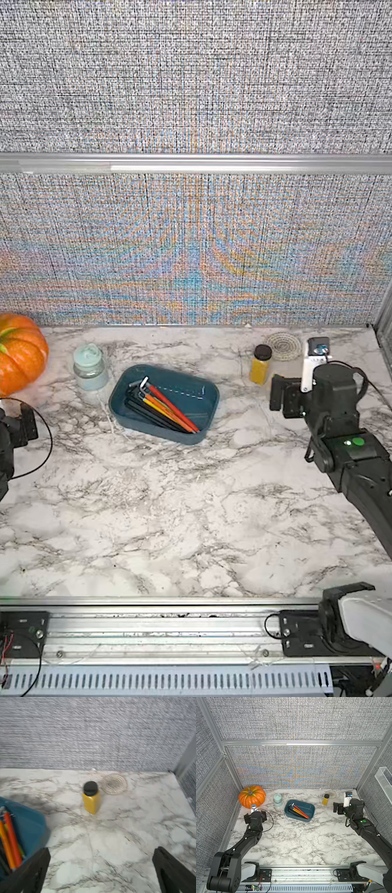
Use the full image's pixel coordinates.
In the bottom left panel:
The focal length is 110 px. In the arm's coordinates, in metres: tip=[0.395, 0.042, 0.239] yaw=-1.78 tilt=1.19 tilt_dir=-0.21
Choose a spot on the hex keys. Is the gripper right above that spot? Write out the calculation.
Hex keys: pixel (16, 847)
Spot straight below the gripper: (103, 882)
Error right in the picture ≈ -0.239 m
Error up in the picture ≈ 0.069 m
Picture right, in the arm's axes = (cos(yaw), sin(yaw)) = (cos(-1.78), sin(-1.78)) = (-0.208, -0.978)
Picture up, in the arm's axes = (-sin(yaw), cos(yaw)) = (0.978, -0.208)
Move = error right · picture right + error up · picture up = -0.239 · (-0.208, -0.978) + 0.069 · (0.978, -0.208) = (0.117, 0.219) m
New position = tip + move = (0.395, 0.042) + (0.117, 0.219) = (0.512, 0.261) m
Distance to move = √(0.117² + 0.219²) = 0.248 m
Lined up (within 0.02 m)? 0.248 ≥ 0.02, so no
